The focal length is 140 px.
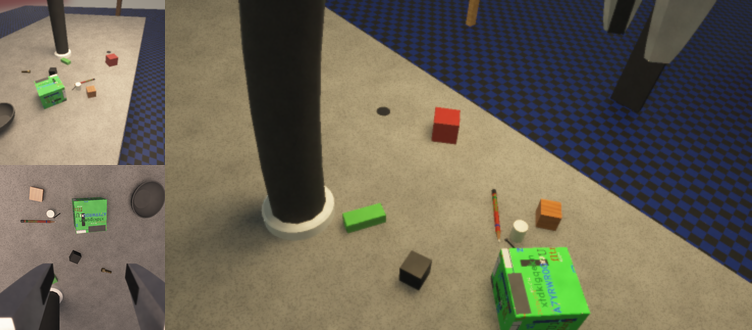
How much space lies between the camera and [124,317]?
0.647 meters

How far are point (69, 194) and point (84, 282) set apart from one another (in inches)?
12.28

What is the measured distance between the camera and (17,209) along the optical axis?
39.9 centimetres

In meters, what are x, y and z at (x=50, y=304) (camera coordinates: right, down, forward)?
(-0.097, 0.174, 0.444)

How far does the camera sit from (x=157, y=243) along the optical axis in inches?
20.13

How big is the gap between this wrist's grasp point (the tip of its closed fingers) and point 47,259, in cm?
36.6

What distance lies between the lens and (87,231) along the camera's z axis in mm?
383

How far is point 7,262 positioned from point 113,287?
1.270ft

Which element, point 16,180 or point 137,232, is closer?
point 16,180

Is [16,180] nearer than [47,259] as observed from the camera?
Yes

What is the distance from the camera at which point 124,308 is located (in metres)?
0.625

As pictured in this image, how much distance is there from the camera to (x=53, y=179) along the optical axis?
382 mm

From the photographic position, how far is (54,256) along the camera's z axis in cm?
47.2

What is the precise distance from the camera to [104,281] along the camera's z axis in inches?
21.48

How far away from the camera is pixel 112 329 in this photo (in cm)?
66.8

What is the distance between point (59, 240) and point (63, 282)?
6.46 inches

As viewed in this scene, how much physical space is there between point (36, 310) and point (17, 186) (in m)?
0.373

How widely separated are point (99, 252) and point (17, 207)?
28.0 centimetres

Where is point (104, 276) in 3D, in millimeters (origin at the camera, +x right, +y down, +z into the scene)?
(85, 110, 537)

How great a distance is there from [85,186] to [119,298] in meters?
0.451

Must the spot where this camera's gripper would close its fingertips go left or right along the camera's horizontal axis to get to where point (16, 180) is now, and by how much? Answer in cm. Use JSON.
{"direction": "left", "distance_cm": 17.3}

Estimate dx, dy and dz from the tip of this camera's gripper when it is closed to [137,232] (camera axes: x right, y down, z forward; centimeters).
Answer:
(18.0, -7.3, 35.3)

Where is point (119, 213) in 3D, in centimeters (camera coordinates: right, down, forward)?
(11.5, -10.6, 44.4)
